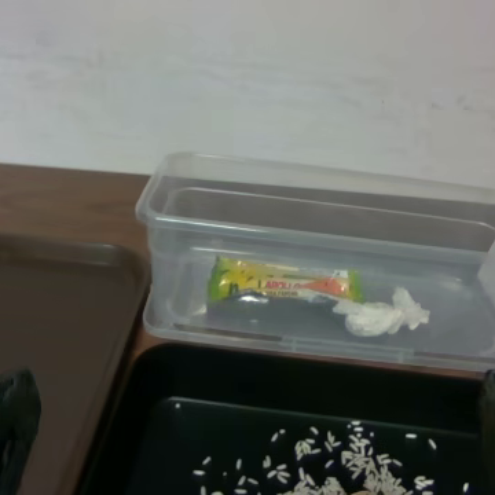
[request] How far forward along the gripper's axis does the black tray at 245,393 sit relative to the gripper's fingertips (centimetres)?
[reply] about 15.4 centimetres
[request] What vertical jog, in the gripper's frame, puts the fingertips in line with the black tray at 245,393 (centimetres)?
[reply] down by 14.0 centimetres
